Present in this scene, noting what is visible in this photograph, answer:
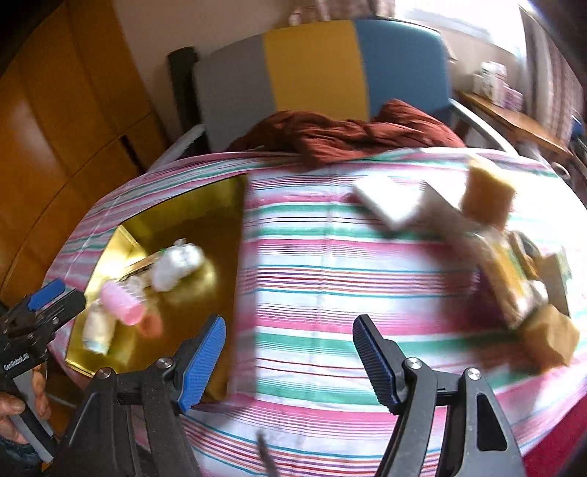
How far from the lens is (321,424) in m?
0.14

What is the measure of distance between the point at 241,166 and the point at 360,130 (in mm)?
245

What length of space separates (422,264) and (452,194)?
3.70 inches

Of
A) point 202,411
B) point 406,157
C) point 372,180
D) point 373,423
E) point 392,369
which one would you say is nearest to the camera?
point 392,369

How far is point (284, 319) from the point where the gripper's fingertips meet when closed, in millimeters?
84

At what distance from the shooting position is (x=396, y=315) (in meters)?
0.19

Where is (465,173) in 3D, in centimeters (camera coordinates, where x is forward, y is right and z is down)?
(29.6, 32.5, -15.3)

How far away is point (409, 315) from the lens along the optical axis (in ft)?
0.61

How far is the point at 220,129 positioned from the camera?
3.021ft

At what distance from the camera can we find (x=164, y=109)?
1.10 meters

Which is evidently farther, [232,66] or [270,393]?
[232,66]

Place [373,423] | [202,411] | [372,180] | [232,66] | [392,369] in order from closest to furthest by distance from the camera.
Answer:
[392,369] < [373,423] < [202,411] < [372,180] < [232,66]

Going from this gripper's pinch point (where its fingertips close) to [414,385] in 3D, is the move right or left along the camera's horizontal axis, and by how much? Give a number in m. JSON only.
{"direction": "right", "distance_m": 0.042}

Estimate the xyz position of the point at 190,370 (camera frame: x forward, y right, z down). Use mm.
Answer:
(70, -36, 42)

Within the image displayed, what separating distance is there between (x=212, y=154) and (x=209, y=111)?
1.978 feet

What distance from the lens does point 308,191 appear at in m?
0.33

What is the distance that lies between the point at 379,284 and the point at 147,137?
5.001 feet

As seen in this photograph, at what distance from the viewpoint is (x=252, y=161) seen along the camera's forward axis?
43.2 cm

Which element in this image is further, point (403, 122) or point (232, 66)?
point (232, 66)

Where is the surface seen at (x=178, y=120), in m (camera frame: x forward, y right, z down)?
(1.166, -0.729, -0.905)

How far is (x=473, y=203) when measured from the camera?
6.95 inches

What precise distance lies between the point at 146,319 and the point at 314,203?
0.923 ft

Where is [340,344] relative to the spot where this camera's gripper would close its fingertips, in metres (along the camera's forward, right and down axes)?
(0.055, 0.045, 0.041)

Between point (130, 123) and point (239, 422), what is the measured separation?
150.8 cm

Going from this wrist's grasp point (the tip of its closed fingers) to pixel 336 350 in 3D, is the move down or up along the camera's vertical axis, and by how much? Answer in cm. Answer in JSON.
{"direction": "down", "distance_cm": 4.5}

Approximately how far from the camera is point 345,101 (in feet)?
2.36

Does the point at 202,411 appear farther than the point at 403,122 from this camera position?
No
